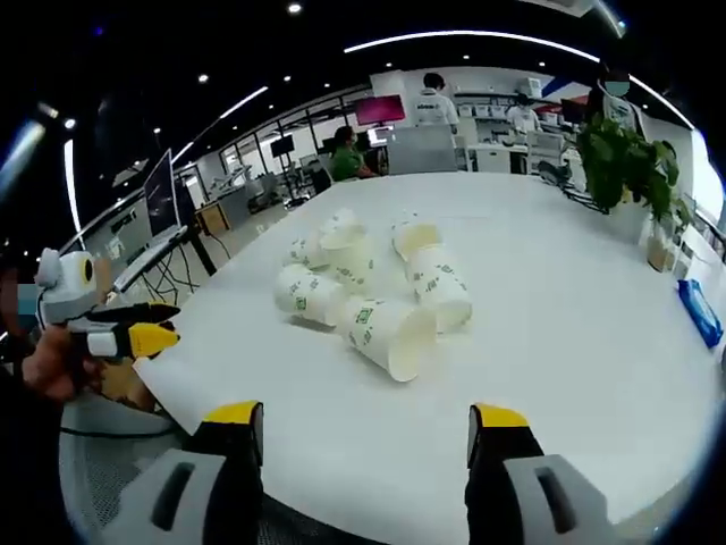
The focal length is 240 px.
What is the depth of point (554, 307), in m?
0.24
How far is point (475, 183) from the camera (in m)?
0.77
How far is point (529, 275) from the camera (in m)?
0.30
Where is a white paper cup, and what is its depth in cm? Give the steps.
Pixel: (309, 295)
Opposite edges: (300, 317), (317, 275)
Size in pixels = √((317 - 300)² + (317 - 275)²) = 45 px
Real size ≈ 5.8 cm
Depth = focal length × real size / size in pixels = 240 × 5.8 / 45 = 30.9 cm
